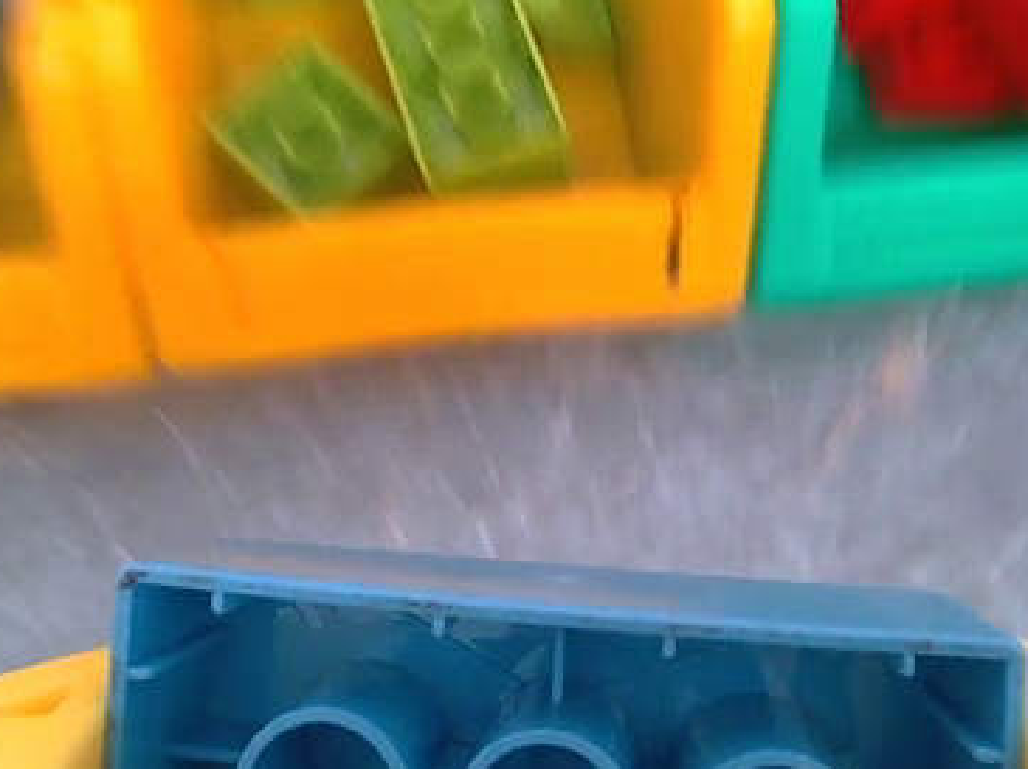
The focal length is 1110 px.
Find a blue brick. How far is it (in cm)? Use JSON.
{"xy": [384, 756], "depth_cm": 8.0}
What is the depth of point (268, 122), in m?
0.24
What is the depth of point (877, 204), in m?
0.22
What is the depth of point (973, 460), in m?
0.26
